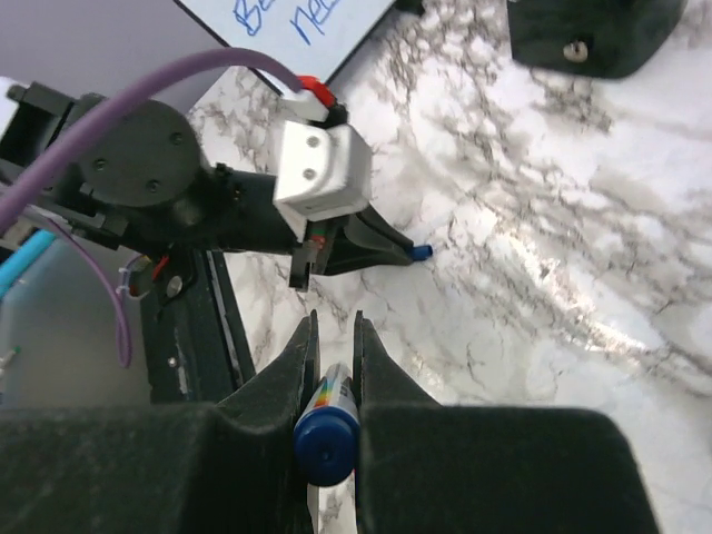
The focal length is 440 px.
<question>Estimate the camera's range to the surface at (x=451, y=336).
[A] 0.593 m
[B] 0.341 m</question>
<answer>[B] 0.341 m</answer>
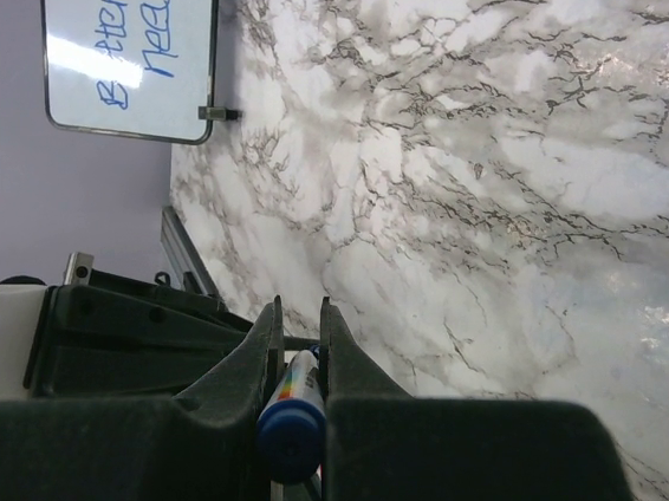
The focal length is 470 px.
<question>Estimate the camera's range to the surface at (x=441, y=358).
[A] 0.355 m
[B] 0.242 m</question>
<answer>[B] 0.242 m</answer>
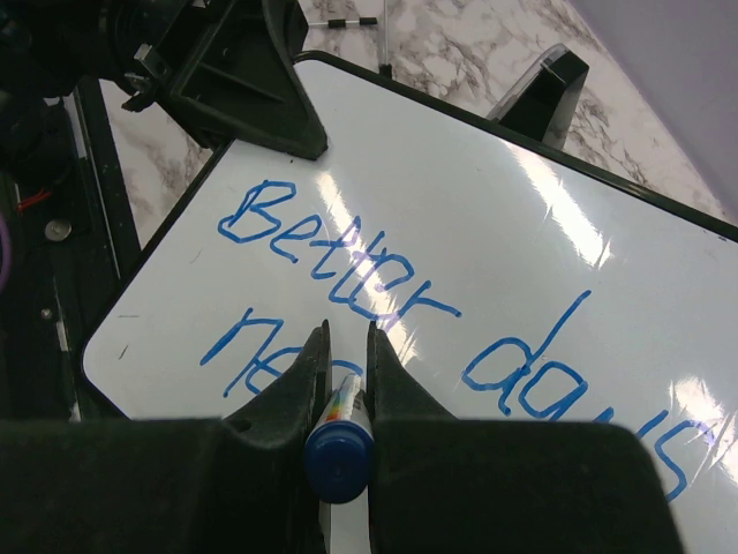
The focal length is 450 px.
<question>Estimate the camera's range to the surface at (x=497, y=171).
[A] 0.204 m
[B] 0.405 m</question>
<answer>[A] 0.204 m</answer>
